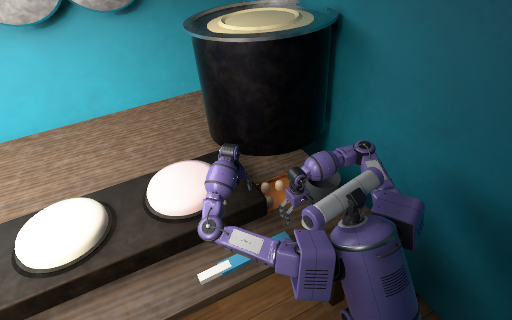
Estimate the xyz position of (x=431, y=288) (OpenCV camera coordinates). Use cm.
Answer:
(110.3, 80.8, 194.1)

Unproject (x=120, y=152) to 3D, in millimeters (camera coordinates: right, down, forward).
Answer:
(-982, -54, 2238)

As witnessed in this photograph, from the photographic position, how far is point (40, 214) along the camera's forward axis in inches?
58.04

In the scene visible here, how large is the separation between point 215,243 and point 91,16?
2344 mm

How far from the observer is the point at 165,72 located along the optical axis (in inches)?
118.87

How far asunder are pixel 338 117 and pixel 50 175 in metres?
2.027

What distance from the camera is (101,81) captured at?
280.4 cm

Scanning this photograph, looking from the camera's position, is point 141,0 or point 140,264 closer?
point 140,264

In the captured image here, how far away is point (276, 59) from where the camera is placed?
168.3cm

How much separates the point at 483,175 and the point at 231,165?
3.735ft

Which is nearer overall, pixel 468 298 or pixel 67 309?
pixel 67 309

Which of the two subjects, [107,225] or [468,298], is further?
[468,298]

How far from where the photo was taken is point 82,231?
1372 millimetres

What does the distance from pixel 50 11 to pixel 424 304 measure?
3.320 meters

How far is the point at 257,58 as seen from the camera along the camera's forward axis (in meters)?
1.673

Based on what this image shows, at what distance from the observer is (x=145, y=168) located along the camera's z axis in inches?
81.17

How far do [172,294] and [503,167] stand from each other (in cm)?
150.9

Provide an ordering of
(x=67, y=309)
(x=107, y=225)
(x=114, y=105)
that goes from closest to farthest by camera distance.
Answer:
1. (x=67, y=309)
2. (x=107, y=225)
3. (x=114, y=105)

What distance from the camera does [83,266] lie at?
52.05 inches

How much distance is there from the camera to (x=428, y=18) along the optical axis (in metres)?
1.388

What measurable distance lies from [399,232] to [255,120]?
1.094 m

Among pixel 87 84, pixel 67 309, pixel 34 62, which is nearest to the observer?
pixel 67 309

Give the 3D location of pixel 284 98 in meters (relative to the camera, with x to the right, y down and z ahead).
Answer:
(0.169, -0.365, 1.833)
